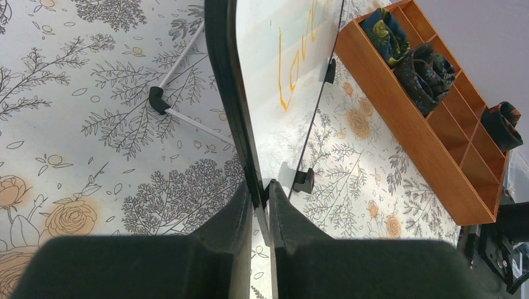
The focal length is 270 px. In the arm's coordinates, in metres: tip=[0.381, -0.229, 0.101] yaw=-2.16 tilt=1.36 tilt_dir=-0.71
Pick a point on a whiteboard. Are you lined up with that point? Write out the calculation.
Whiteboard: at (268, 99)
Where the gripper would land if lowered straight down: (208, 218)
Gap right in the image ~ -0.025 m, after correcting for the viewing angle (in raw pixels, the point is right of the landing spot)
Gap up in the image ~ 0.016 m
Image right, in the arm's axes = (cos(yaw), sin(yaw)) = (cos(-2.16), sin(-2.16)) = (-0.556, -0.831)
Image up, in the arm's axes = (-sin(yaw), cos(yaw)) = (0.831, -0.556)
Move = gap right * image right + gap up * image up = -0.025 * (-0.556, -0.831) + 0.016 * (0.831, -0.556) = (0.027, 0.012) m
Goal = tip + move = (0.381, -0.229) + (0.027, 0.012) = (0.408, -0.217) m
Length of the move = sqrt(0.027**2 + 0.012**2) = 0.030 m
Lined up (within 0.02 m)? 0.030 >= 0.02, so no
